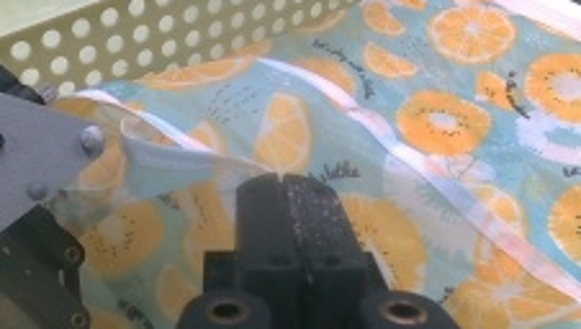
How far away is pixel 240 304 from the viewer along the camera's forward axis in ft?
0.229

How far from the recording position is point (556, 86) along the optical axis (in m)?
0.321

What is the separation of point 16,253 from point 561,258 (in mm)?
218

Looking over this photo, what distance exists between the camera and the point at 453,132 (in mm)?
304

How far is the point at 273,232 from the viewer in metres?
0.089

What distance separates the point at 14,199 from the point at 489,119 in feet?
0.832

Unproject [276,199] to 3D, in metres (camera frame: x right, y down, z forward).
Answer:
(-0.003, 0.007, 0.104)

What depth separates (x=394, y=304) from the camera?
0.072m

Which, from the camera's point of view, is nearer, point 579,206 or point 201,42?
point 579,206

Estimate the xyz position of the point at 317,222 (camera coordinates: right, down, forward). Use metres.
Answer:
(0.004, 0.010, 0.094)

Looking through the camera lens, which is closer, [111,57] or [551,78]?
[111,57]

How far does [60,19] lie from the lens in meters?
0.242

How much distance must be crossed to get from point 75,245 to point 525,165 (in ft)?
0.706

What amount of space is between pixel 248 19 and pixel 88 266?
188 millimetres

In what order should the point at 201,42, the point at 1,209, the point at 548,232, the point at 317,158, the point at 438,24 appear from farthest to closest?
the point at 438,24, the point at 201,42, the point at 548,232, the point at 317,158, the point at 1,209

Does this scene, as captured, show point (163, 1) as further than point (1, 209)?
Yes

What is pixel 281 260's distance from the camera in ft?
0.266

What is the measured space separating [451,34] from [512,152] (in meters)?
0.088

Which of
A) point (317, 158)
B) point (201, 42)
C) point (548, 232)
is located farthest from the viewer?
point (201, 42)

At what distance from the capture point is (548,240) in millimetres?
255

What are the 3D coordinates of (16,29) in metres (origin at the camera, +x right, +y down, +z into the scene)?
(-0.119, -0.059, 0.233)

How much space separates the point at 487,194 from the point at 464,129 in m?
0.045

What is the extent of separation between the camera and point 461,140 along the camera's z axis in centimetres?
29.9
